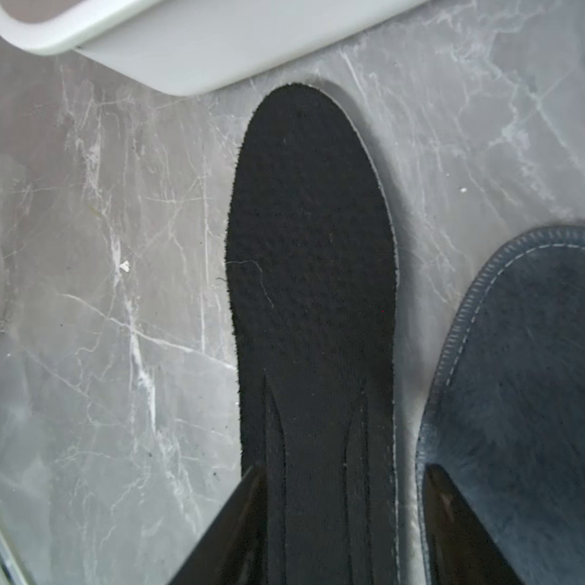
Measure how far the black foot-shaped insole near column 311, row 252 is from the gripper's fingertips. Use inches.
Roughly 3.4 inches.
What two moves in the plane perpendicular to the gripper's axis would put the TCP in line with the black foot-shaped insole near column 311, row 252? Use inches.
0.6 inches to the left, 1.2 inches up.
